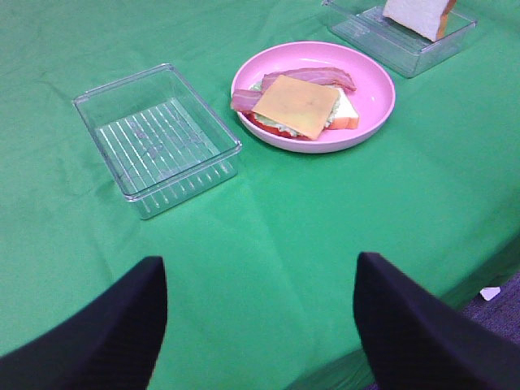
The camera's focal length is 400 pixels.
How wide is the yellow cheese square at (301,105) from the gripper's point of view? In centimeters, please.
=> About 8.4 centimeters, judging by the image.
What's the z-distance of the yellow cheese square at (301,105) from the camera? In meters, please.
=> 0.497 meters from the camera.
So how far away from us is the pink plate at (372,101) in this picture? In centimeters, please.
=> The depth is 53.7 centimeters.
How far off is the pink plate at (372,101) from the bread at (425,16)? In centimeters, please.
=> 19.9 centimeters
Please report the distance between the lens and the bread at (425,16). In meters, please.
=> About 0.624 meters from the camera.
